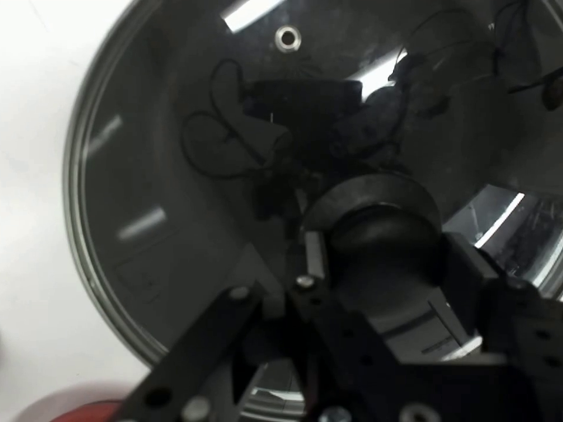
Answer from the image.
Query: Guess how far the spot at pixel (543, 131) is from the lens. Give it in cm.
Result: Roughly 21.9 centimeters.
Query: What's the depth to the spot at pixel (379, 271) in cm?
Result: Roughly 16.1 centimeters.
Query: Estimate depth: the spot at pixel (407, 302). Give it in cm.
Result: Roughly 16.6 centimeters.
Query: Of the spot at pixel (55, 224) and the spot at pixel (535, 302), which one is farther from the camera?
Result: The spot at pixel (55, 224).
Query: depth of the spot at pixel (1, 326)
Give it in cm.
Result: Roughly 33.5 centimeters.
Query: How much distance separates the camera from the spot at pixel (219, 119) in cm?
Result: Roughly 27.9 centimeters.
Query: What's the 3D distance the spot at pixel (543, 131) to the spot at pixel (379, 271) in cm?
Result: Roughly 13.3 centimeters.
